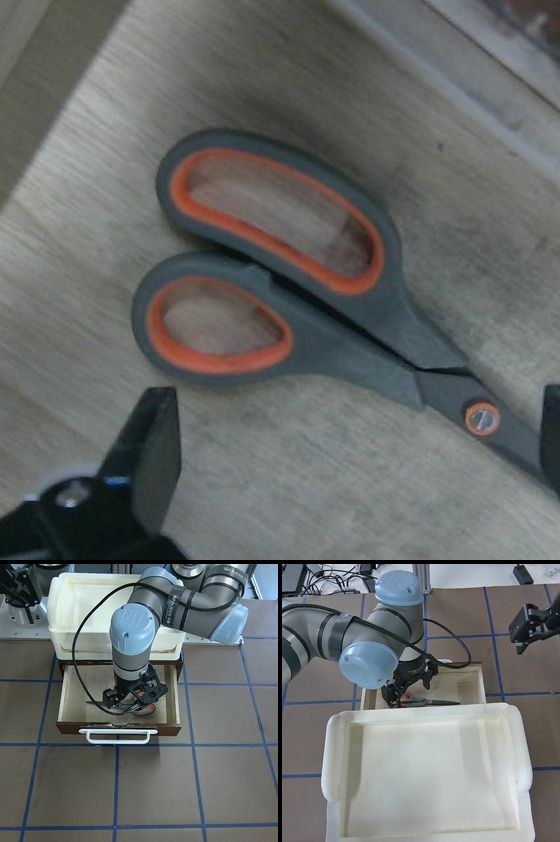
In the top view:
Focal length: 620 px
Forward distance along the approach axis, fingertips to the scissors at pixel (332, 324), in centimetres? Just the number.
2.3
